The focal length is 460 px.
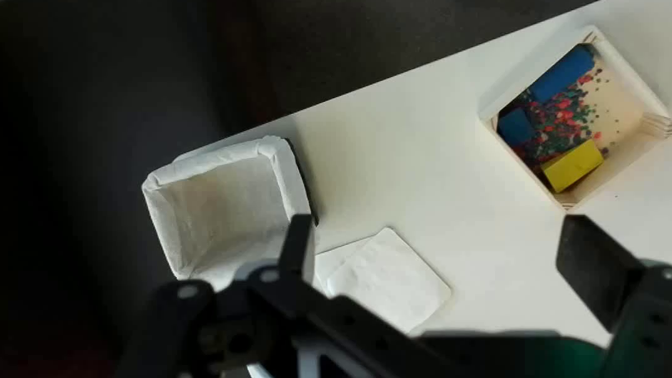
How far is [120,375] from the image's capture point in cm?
8.4

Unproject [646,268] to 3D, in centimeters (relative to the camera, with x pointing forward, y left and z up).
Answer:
(12.3, -8.5, -2.2)

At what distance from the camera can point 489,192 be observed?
51.8 cm

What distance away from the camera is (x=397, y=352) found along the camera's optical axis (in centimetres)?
8.1

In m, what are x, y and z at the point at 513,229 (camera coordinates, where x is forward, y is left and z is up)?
(0.522, -0.206, -0.047)

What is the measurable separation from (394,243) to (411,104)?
0.559ft

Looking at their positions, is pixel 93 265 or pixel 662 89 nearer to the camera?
pixel 662 89

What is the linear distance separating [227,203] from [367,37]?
70.4 centimetres

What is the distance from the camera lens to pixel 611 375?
0.239ft

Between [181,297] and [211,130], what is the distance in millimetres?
725

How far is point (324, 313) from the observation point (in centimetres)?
9.3

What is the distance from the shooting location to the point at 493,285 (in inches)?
21.49

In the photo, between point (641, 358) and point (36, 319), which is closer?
point (641, 358)

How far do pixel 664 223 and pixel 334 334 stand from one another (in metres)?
0.530

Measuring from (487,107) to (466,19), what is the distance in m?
0.664

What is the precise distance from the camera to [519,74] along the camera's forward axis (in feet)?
1.559

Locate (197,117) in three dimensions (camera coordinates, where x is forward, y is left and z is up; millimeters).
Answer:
(793, 238, 123)

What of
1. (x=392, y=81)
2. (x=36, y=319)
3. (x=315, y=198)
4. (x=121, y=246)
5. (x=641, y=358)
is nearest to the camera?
(x=641, y=358)

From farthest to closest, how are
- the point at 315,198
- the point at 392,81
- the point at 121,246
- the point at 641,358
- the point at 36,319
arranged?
the point at 121,246, the point at 36,319, the point at 315,198, the point at 392,81, the point at 641,358

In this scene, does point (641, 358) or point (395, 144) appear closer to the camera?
point (641, 358)

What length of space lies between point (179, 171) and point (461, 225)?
32.4 centimetres

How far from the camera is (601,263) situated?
13.1 cm

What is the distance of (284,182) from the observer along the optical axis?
1.520ft
